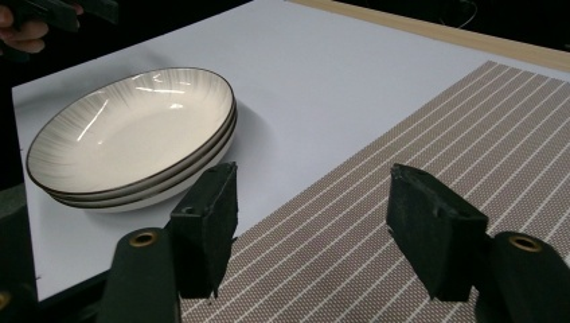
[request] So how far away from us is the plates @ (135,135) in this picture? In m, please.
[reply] Approximately 0.311 meters
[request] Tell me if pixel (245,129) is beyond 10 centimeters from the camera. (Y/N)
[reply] Y
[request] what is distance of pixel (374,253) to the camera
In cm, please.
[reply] Approximately 19.4 centimeters
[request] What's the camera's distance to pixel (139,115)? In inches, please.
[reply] Approximately 13.0 inches
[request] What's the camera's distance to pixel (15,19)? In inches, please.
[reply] Approximately 12.3 inches
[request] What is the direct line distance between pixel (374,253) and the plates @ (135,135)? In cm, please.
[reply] Approximately 26.4 centimeters
